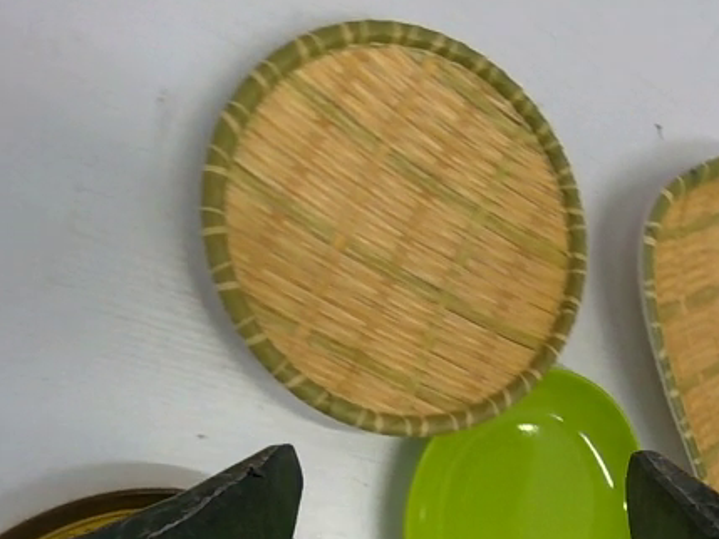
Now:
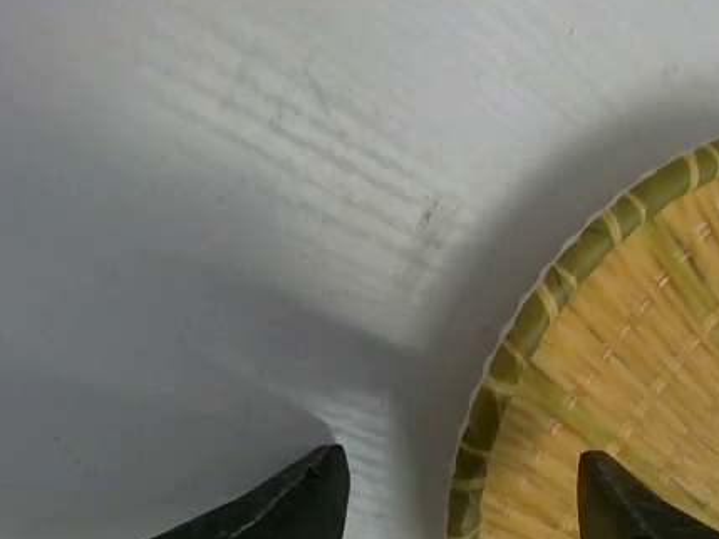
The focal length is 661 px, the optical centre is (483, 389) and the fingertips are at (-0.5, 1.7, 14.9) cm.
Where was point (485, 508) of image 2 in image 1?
[236, 258]
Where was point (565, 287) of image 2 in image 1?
[241, 114]
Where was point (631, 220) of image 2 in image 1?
[270, 74]
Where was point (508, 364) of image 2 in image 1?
[215, 156]
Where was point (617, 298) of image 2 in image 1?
[291, 130]
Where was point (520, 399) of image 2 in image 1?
[239, 189]
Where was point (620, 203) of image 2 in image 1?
[260, 66]
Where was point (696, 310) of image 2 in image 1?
[363, 144]
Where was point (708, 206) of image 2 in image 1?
[331, 72]
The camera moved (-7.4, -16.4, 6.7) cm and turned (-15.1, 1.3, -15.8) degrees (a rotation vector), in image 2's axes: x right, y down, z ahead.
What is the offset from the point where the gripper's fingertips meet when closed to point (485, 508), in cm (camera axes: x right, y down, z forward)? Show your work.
In image 1: (236, 258)
Lens distortion: small
Without the rotation = (236, 258) rotated by (15.1, -1.3, 15.8) degrees = (267, -13)
Disparity in y = -13 − 508 = -521 px
Pixels from centre = -13 − 389 = -402 px
Depth = (focal length × move down − pixels from centre × move ahead) ÷ disparity = (661 × (-16.4) − (-402) × 6.7) ÷ (-521) = (-10840.4 − (-2693.4)) ÷ (-521) = -8147 ÷ (-521) = 15.6 cm
Right of the camera = (x − centre x) × depth ÷ focal length = (485 − 483) × 15.6 ÷ 661 = 0.0 cm
Down from the camera = (y − centre y) × depth ÷ focal length = (508 − 389) × 15.6 ÷ 661 = 2.8 cm
From the fingertips = (right, down, depth) − fingertips = (0.0, 2.8, 15.6) − (-0.5, 1.7, 14.9) = (0.5, 1.1, 0.7) cm
Would closing now pinch that exact spot? maybe
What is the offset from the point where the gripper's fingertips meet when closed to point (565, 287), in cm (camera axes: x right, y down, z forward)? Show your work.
In image 1: (241, 114)
Lens distortion: small
Without the rotation = (241, 114) rotated by (15.1, -1.3, 15.8) degrees = (305, -197)
Disparity in y = -197 − 287 = -484 px
Pixels from centre = -197 − 389 = -586 px
Depth = (focal length × move down − pixels from centre × move ahead) ÷ disparity = (661 × (-16.4) − (-586) × 6.7) ÷ (-484) = (-10840.4 − (-3926.2)) ÷ (-484) = -6914.2 ÷ (-484) = 14.3 cm
Right of the camera = (x − centre x) × depth ÷ focal length = (565 − 483) × 14.3 ÷ 661 = 1.8 cm
Down from the camera = (y − centre y) × depth ÷ focal length = (287 − 389) × 14.3 ÷ 661 = -2.2 cm
From the fingertips = (right, down, depth) − fingertips = (1.8, -2.2, 14.3) − (-0.5, 1.7, 14.9) = (2.3, -3.9, -0.6) cm
Would closing now pinch that exact spot? no
